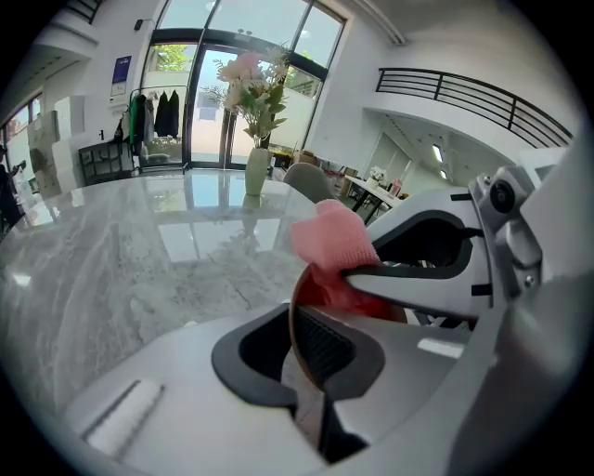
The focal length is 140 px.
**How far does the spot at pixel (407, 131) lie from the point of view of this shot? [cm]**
approx. 311.6 centimeters

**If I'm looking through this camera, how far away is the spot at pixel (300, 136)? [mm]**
approx. 2917 millimeters

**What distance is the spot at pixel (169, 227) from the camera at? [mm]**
approx. 205 millimeters

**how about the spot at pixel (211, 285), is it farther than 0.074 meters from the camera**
yes

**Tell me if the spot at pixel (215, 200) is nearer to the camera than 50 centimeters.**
yes

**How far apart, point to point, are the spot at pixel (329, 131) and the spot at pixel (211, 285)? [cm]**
approx. 382.8 centimeters

